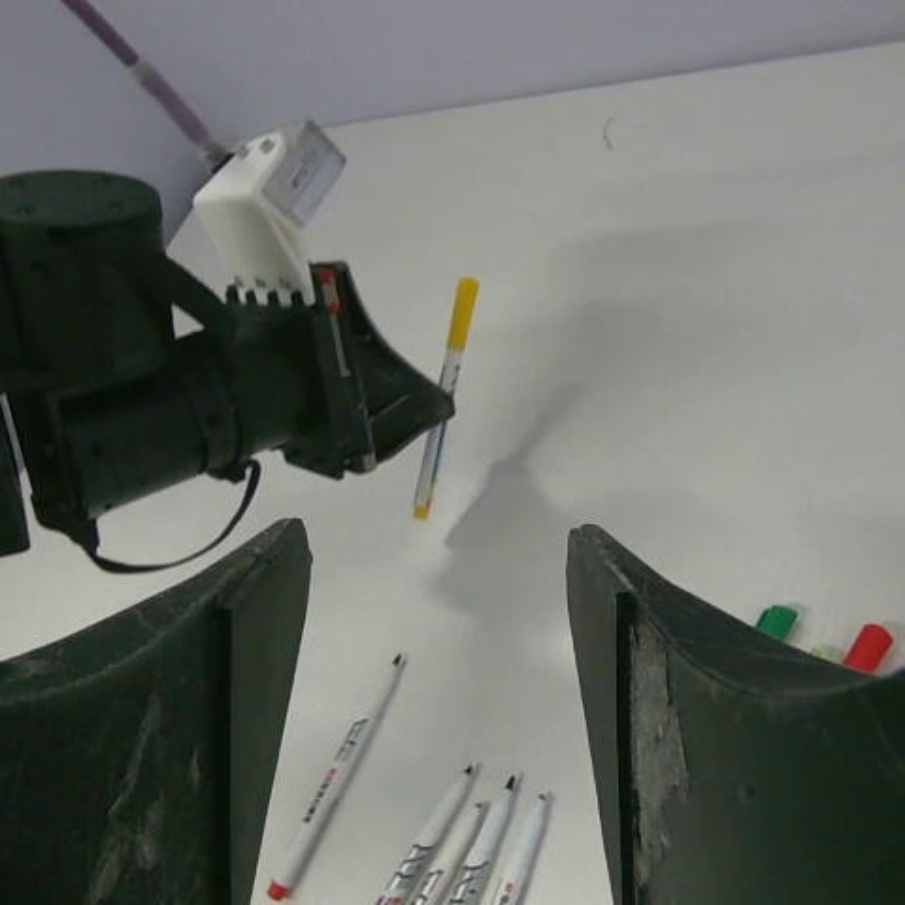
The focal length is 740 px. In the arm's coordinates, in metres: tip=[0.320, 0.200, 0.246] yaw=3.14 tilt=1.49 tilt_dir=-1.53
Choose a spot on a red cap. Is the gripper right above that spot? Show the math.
Red cap: at (873, 641)
Going straight down, the gripper lands at: (702, 752)
Error right in the image ≈ 0.079 m
Error up in the image ≈ 0.034 m
Image right, in the arm's axes = (cos(yaw), sin(yaw)) = (cos(3.14), sin(3.14)) = (-1.000, 0.002)
Image up, in the arm's axes = (-sin(yaw), cos(yaw)) = (-0.002, -1.000)
Move = error right × image right + error up × image up = 0.079 × (-1.000, 0.002) + 0.034 × (-0.002, -1.000) = (-0.079, -0.034) m
New position = tip + move = (0.320, 0.200) + (-0.079, -0.034) = (0.241, 0.166) m
Distance to move = √((-0.079)² + (-0.034)²) = 0.086 m
Lined up (within 0.02 m)? 0.086 ≥ 0.02, so no
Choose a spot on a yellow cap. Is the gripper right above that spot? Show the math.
Yellow cap: at (466, 291)
Going straight down, the gripper lands at: (702, 752)
Error right in the image ≈ -0.073 m
Error up in the image ≈ 0.240 m
Image right, in the arm's axes = (cos(yaw), sin(yaw)) = (cos(3.14), sin(3.14)) = (-1.000, 0.002)
Image up, in the arm's axes = (-sin(yaw), cos(yaw)) = (-0.002, -1.000)
Move = error right × image right + error up × image up = -0.073 × (-1.000, 0.002) + 0.240 × (-0.002, -1.000) = (0.073, -0.240) m
New position = tip + move = (0.320, 0.200) + (0.073, -0.240) = (0.393, -0.040) m
Distance to move = √(0.073² + (-0.240)²) = 0.251 m
Lined up (within 0.02 m)? 0.251 ≥ 0.02, so no
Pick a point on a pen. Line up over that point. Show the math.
Pen: at (359, 736)
Going straight down, the gripper lands at: (702, 752)
Error right in the image ≈ -0.176 m
Error up in the image ≈ 0.024 m
Image right, in the arm's axes = (cos(yaw), sin(yaw)) = (cos(3.14), sin(3.14)) = (-1.000, 0.002)
Image up, in the arm's axes = (-sin(yaw), cos(yaw)) = (-0.002, -1.000)
Move = error right × image right + error up × image up = -0.176 × (-1.000, 0.002) + 0.024 × (-0.002, -1.000) = (0.176, -0.024) m
New position = tip + move = (0.320, 0.200) + (0.176, -0.024) = (0.496, 0.176) m
Distance to move = √(0.176² + (-0.024)²) = 0.178 m
Lined up before the move (within 0.02 m)? 0.178 ≥ 0.02, so no
